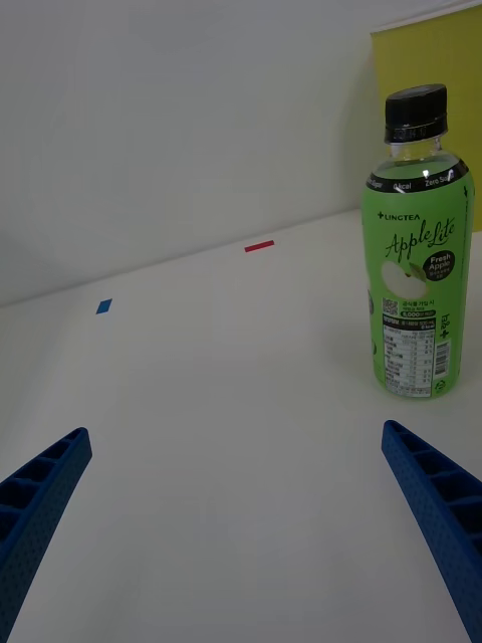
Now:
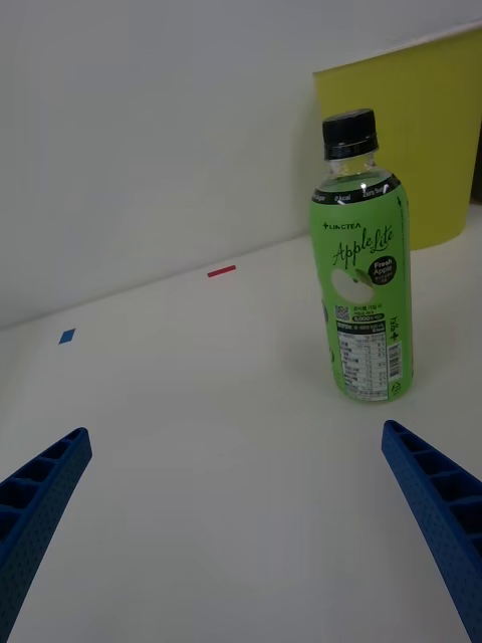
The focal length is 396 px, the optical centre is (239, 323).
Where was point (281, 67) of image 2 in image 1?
[337, 26]
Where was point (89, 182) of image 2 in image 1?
[130, 150]
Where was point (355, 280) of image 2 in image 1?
[408, 275]
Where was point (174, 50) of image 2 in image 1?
[221, 7]
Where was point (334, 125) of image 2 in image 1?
[400, 104]
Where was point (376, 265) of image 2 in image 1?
[432, 260]
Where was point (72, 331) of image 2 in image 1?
[109, 301]
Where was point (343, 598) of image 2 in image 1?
[373, 600]
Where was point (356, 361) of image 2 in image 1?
[401, 356]
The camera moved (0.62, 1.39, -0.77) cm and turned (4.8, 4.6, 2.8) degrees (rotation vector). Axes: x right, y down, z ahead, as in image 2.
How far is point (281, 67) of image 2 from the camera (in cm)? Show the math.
Same point in image 1: (337, 26)
Lens distortion: small
Without the rotation = (337, 26) rotated by (-4.8, -4.6, -2.8) degrees = (287, 75)
Shift in y = 75 - 67 = 8 px, too small to triangulate
Depth by eye ≈ 53.9 cm
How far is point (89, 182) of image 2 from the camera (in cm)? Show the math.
Same point in image 1: (130, 150)
Lens distortion: small
Without the rotation = (130, 150) rotated by (-4.8, -4.6, -2.8) degrees = (92, 190)
Shift in y = 190 - 182 = 8 px, too small to triangulate
Depth by eye ≈ 57.8 cm
